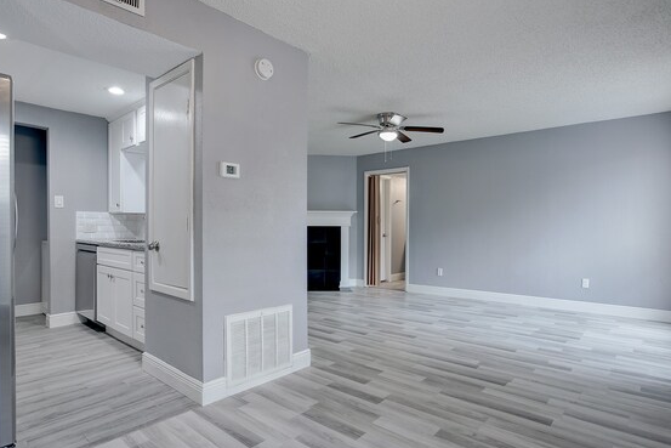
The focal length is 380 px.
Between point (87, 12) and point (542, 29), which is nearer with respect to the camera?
point (87, 12)

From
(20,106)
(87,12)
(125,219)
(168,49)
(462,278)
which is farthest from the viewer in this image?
(462,278)

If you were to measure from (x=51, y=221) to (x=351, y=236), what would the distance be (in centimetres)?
454

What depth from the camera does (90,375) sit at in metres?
2.91

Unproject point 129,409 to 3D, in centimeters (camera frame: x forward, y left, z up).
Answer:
(237, 126, -114)

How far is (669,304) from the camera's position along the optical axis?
14.2 ft

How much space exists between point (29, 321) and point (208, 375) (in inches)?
132

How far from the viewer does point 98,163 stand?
187 inches

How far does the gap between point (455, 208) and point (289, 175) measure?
3929 mm

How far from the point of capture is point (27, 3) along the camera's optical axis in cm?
189

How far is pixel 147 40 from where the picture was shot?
2.25m

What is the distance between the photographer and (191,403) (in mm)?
2443

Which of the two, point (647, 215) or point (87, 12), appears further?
point (647, 215)

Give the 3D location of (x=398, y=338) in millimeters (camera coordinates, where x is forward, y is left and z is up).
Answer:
(3846, -652, -1167)

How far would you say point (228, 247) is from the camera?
8.34 feet

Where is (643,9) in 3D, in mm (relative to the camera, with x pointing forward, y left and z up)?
(2268, -1910, 1329)

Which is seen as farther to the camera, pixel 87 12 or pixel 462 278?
pixel 462 278

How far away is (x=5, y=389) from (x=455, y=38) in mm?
3323

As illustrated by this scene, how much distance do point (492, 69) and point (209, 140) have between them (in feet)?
8.03

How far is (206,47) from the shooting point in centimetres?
243

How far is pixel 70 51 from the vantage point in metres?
2.42

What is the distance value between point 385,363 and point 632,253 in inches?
144

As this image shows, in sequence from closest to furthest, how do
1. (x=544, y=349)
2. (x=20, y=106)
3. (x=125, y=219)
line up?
1. (x=544, y=349)
2. (x=20, y=106)
3. (x=125, y=219)
